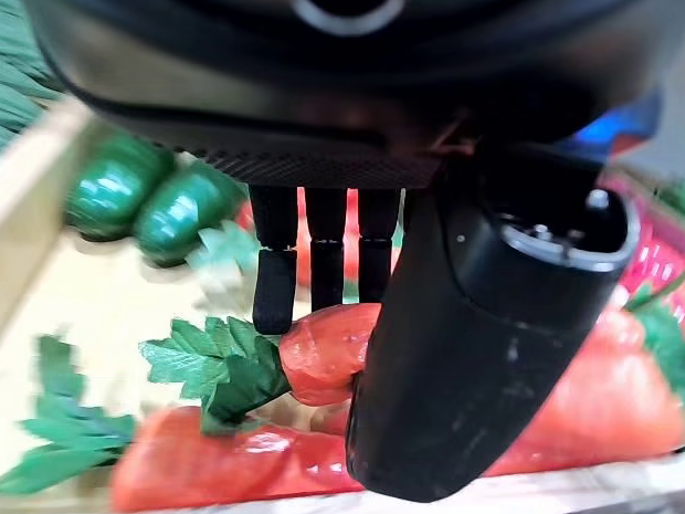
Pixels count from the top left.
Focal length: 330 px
Of the spot at pixel 159,14 and the spot at pixel 404,398, the more distant from the viewpoint is the spot at pixel 404,398.
From the viewpoint of this photo, the spot at pixel 370,474 is 0.083 m away.
Going straight from the spot at pixel 370,474 to the spot at pixel 72,425 covers 0.114 m.
The z-distance from the camera to the spot at pixel 72,425 is 0.125 m.
Between the spot at pixel 222,247 and the spot at pixel 382,213, the greater distance from the camera belongs to the spot at pixel 222,247.
Relative to the camera, the spot at pixel 231,214 sits at a depth of 0.224 m.
As the crow flies, the spot at pixel 382,213 to the spot at pixel 404,398 is 0.089 m.
